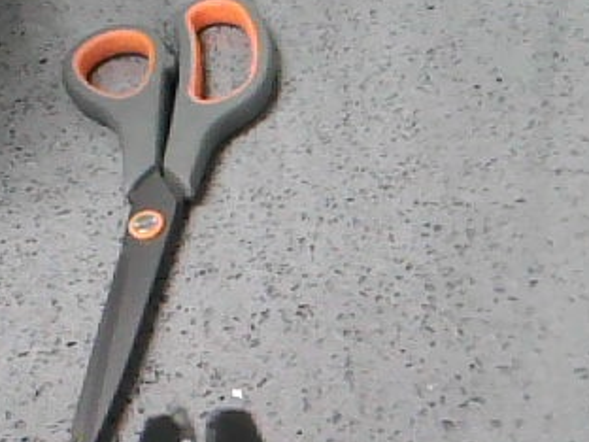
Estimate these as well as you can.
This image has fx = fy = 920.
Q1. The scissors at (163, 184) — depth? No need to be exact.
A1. 29 cm.

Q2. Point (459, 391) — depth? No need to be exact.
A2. 23 cm.

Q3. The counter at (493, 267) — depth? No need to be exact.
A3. 26 cm.

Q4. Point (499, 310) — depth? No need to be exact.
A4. 25 cm.

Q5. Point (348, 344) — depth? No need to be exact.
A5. 25 cm.

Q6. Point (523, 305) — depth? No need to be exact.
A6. 25 cm.

